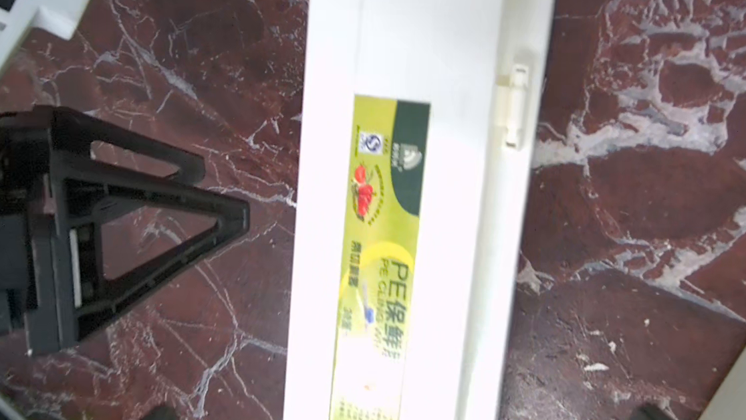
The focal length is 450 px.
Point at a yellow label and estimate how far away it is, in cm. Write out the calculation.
Location: (391, 124)
Endpoints: (336, 336), (408, 341)
Size in pixels = sqrt((408 - 336)^2 + (341 - 336)^2) = 72 px
Real size ≈ 3.1 cm
Depth = focal length * real size / size in pixels = 450 * 3.1 / 72 = 19.4 cm
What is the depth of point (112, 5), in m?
0.340
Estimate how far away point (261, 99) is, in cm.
30.2
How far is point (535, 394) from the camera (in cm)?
25.6
